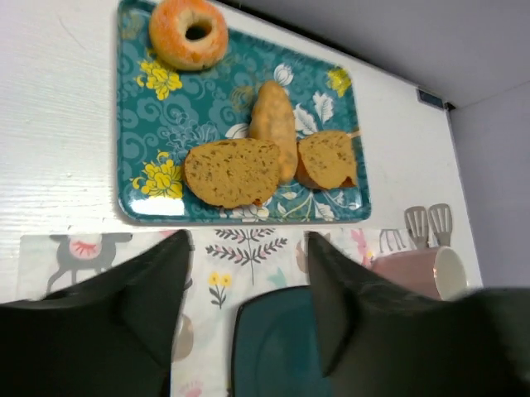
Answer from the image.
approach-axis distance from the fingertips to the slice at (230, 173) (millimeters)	176
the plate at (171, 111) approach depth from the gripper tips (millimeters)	241
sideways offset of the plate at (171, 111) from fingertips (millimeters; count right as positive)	-98
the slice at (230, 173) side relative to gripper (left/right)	left
